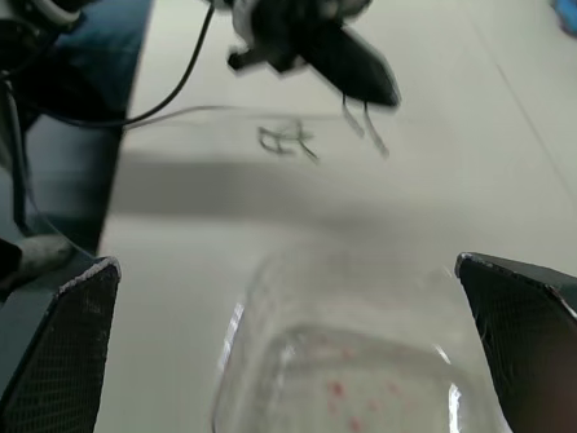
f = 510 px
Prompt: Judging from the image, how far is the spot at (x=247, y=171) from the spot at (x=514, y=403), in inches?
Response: About 14.7 in.

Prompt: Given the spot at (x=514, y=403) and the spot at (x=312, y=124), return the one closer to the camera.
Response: The spot at (x=514, y=403).

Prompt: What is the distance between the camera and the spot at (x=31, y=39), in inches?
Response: About 14.3 in.

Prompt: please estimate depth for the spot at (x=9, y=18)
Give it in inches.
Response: About 13.6 in.

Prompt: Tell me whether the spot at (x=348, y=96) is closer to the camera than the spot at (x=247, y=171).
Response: Yes.

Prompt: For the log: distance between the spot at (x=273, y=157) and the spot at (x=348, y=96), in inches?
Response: About 5.8 in.

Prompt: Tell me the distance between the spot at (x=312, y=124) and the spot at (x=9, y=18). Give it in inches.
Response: About 10.6 in.

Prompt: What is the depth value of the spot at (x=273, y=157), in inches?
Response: About 18.0 in.

